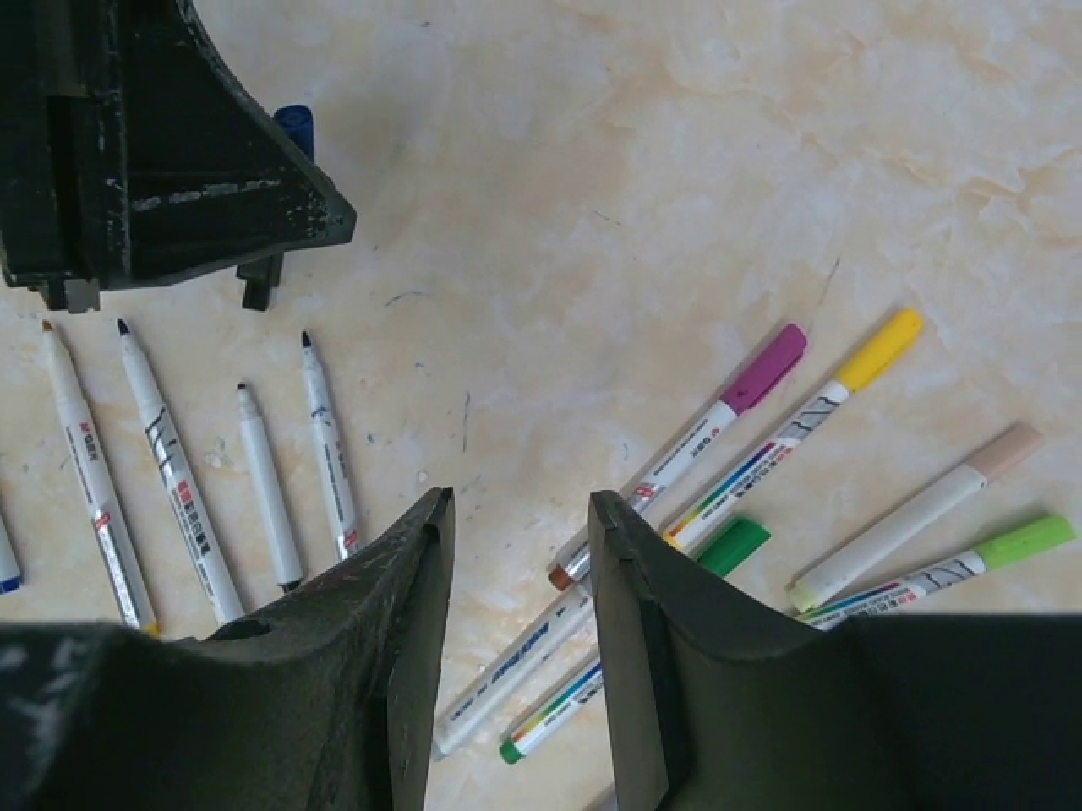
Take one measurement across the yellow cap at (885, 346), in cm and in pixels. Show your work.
Physical size ≈ 4.2 cm
Opposite edges: (845, 386), (919, 314)
Size in pixels = √((919 - 845)² + (386 - 314)²) = 103 px
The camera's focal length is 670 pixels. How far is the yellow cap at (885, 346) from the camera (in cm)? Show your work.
Distance from the camera = focal length · physical size / size in pixels = 670 · 4.2 / 103 = 27.3 cm
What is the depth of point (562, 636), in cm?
26.5
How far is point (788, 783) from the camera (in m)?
0.05
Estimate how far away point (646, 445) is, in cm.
27.3
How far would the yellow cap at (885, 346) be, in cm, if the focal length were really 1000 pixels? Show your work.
Distance from the camera = focal length · physical size / size in pixels = 1000 · 4.2 / 103 = 40.8 cm
